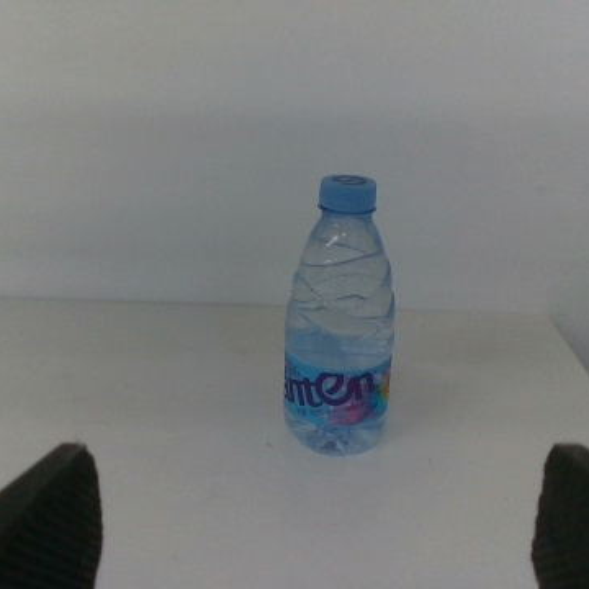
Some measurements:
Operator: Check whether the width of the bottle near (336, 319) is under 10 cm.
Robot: Yes
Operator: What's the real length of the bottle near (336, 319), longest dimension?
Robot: 16.9 cm end to end.
